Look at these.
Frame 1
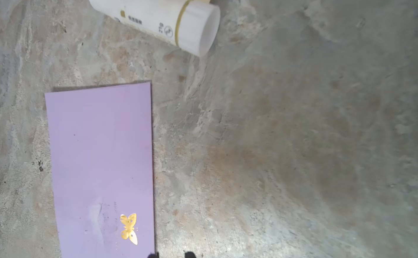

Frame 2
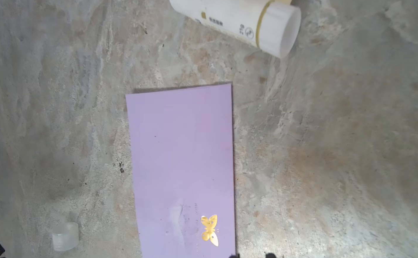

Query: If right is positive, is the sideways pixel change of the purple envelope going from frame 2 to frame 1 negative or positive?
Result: negative
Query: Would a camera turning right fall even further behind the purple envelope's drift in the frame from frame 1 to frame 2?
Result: no
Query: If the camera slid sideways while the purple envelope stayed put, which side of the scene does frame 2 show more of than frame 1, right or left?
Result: left
